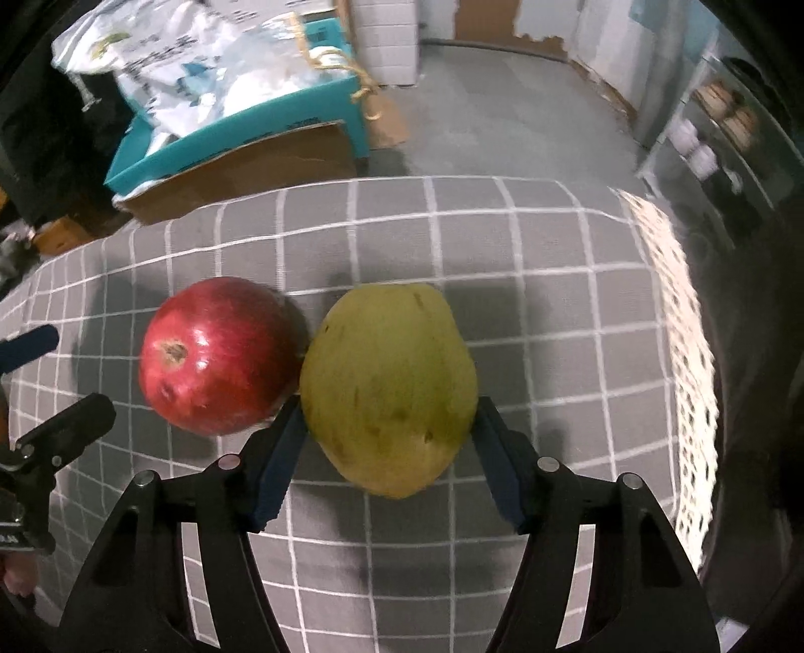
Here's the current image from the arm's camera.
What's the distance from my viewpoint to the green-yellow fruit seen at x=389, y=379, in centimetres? 9 centimetres
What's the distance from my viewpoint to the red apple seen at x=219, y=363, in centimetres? 10 centimetres
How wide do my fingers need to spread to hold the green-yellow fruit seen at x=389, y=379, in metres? 0.06 metres
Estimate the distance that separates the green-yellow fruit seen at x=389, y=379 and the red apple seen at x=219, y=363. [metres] 0.06 metres
